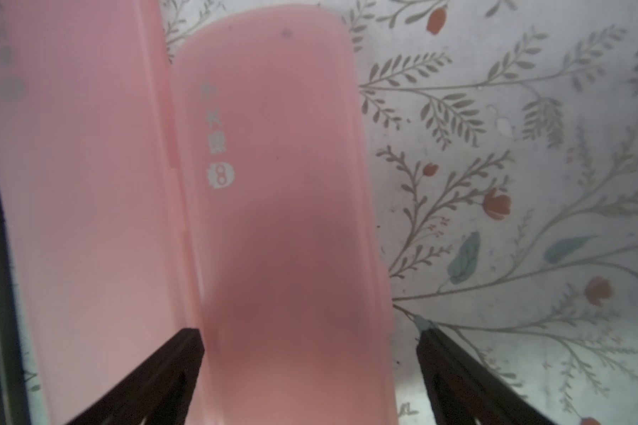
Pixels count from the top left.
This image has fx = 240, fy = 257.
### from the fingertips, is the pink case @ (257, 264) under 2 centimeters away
no

